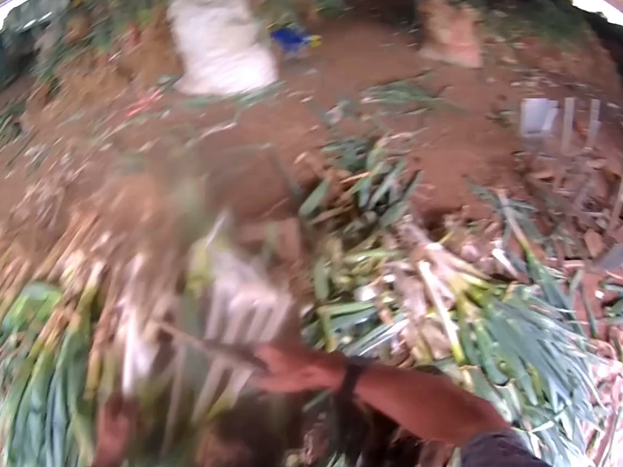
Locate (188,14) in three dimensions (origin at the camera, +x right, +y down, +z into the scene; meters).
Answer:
(-0.557, -1.088, 1.311)

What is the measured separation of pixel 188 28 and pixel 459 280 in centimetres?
161.9

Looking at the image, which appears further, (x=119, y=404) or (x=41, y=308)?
(x=41, y=308)

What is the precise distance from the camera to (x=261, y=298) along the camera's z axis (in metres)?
0.677

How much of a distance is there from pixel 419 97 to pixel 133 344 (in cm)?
191.7

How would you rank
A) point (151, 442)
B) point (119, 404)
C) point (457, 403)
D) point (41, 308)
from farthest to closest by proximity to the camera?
point (41, 308)
point (151, 442)
point (119, 404)
point (457, 403)

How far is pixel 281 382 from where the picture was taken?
442 mm

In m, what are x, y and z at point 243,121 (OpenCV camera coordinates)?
(-0.322, -0.551, 1.555)

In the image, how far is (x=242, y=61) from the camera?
173.3cm

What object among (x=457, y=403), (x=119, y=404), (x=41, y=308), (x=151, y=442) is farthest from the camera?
(x=41, y=308)

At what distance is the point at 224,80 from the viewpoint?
1.698 metres

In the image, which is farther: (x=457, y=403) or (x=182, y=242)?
(x=182, y=242)

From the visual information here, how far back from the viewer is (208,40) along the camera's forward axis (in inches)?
55.21

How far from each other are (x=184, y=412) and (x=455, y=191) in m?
1.291

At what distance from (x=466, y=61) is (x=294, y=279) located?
2.231m

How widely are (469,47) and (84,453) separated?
9.819 ft

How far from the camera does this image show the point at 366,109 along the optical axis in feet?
5.508

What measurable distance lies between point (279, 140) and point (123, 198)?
0.828m

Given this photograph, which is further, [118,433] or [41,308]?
[41,308]

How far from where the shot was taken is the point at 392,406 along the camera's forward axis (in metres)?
0.393

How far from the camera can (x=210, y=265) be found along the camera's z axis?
727 millimetres

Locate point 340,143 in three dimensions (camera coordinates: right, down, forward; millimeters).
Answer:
(139, -402, 1472)

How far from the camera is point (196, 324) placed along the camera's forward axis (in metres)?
0.655
